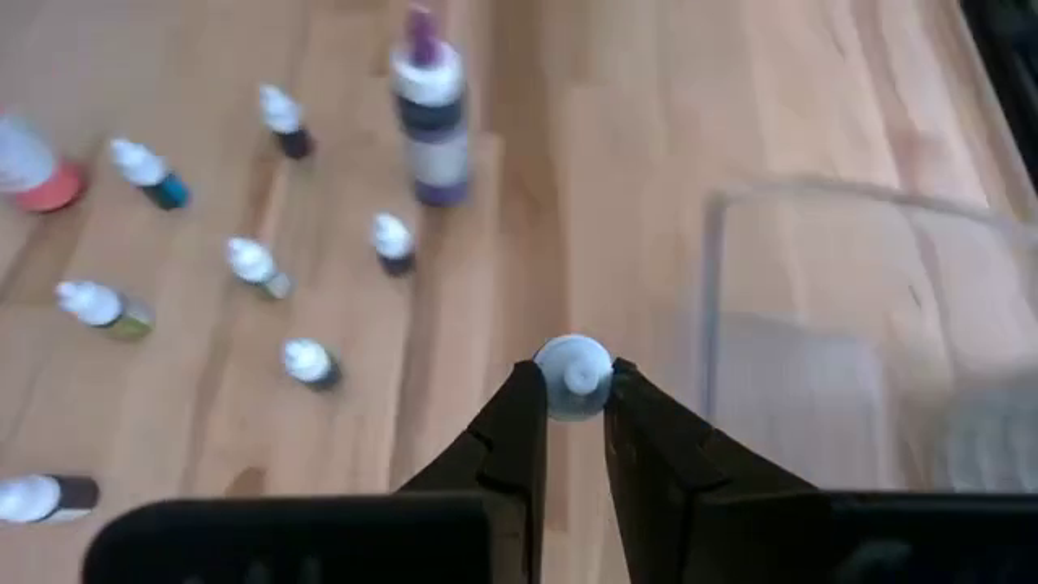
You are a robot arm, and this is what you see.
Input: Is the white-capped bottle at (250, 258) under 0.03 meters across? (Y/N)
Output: Y
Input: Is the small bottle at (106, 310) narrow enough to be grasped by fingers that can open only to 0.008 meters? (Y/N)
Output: N
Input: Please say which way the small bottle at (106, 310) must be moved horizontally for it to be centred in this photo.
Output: right
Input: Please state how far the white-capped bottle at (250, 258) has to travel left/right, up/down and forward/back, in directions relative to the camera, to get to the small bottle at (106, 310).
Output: left: 0.064 meters, then down: 0.024 meters, then back: 0.005 meters
